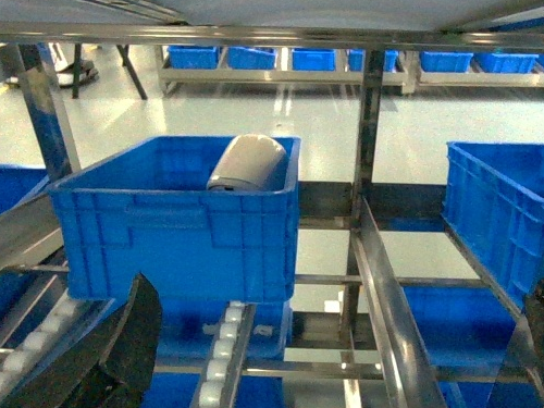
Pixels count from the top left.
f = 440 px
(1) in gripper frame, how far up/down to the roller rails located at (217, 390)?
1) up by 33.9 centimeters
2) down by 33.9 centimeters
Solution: 2) down by 33.9 centimeters
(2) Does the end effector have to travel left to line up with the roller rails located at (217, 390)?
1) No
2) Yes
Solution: 2) Yes
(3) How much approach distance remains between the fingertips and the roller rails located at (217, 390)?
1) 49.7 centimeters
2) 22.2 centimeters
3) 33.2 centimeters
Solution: 2) 22.2 centimeters
